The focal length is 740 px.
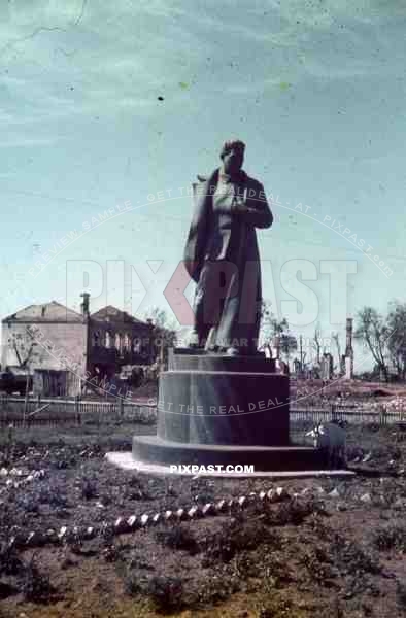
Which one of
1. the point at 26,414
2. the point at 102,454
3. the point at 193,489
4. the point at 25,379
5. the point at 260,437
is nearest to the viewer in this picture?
the point at 193,489

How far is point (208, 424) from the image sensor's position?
996 centimetres

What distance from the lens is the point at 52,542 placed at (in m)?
6.14

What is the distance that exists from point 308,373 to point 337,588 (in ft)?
132

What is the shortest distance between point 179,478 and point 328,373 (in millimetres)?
36133

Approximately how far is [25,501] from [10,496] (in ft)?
1.44

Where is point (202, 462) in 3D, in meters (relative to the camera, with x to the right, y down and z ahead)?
(-0.01, 1.95, 9.40)

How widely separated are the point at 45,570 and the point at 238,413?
4741mm

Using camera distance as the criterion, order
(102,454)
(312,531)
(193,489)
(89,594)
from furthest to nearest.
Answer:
(102,454)
(193,489)
(312,531)
(89,594)

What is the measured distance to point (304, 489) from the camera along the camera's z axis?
8.27m

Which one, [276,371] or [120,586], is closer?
[120,586]

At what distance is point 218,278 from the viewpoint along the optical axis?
36.7ft

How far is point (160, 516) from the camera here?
6.73 meters

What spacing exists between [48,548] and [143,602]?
1477 millimetres

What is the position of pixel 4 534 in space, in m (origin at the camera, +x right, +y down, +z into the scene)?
(-1.62, 1.84, 6.06)

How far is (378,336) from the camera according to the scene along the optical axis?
191 feet

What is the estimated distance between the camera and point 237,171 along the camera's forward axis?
1120cm

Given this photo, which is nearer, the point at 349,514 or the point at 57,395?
the point at 349,514

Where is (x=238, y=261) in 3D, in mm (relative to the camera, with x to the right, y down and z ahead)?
(531, -716, 11078)

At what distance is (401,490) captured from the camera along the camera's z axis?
8.46 m

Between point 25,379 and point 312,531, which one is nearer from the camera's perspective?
point 312,531

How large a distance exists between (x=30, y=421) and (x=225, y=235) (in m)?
10.6

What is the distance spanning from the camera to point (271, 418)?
9.99 meters
